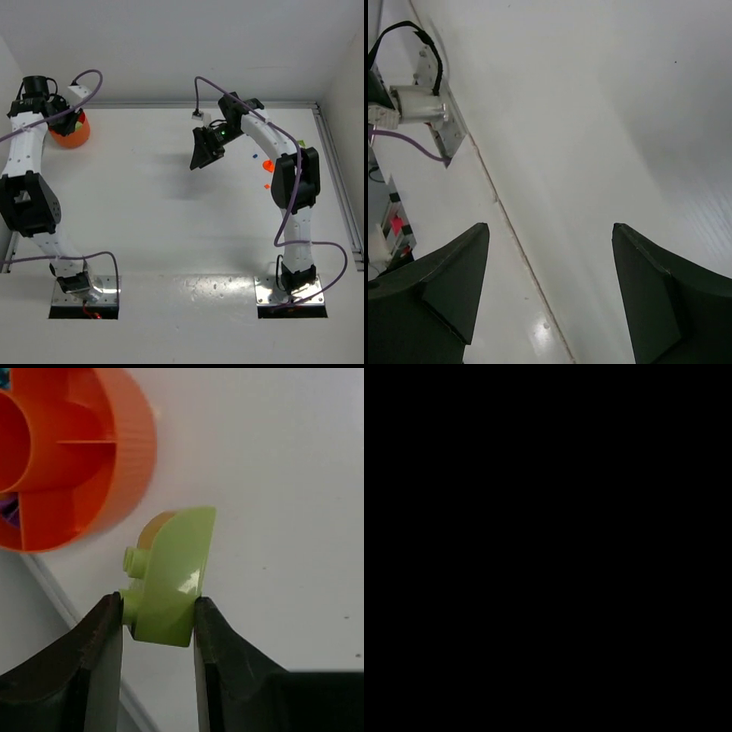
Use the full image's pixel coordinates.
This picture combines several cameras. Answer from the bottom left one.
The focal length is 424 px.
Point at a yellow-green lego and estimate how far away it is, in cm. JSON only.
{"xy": [172, 574], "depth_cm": 13.7}
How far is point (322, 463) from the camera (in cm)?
31.0
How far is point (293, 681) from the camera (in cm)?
3.4
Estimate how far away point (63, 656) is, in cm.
8.9
